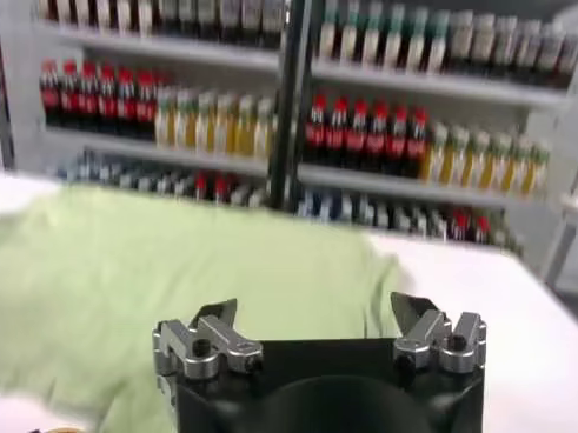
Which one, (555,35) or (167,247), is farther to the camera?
(555,35)

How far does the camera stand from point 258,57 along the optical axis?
4.239 ft

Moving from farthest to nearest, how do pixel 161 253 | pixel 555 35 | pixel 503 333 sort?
pixel 555 35, pixel 161 253, pixel 503 333

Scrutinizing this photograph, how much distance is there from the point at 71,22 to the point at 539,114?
1.617 m

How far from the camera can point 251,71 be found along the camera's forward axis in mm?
1363

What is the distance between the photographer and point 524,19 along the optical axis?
1.207 m

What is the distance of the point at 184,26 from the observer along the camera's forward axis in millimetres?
1348

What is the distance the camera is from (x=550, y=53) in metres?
1.205

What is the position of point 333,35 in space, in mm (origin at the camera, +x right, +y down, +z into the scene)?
(147, -587, 1269)

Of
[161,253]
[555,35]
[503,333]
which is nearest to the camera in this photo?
[503,333]

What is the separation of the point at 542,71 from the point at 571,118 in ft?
0.607

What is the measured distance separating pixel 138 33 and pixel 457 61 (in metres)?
1.069

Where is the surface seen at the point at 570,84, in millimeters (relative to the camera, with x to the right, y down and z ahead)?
(914, -430, 1221)

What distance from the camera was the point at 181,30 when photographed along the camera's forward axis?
4.441 ft

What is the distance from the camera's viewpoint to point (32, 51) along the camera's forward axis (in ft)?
6.690

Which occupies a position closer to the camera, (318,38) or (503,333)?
(503,333)

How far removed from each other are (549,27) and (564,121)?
0.307 meters

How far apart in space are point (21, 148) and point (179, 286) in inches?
96.86

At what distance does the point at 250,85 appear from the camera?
137.6 cm

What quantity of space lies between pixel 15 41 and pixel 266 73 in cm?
150.8

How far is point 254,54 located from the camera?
1.307 meters

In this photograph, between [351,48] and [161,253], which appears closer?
[161,253]

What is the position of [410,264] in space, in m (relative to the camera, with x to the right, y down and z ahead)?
(0.132, 0.052, 0.417)
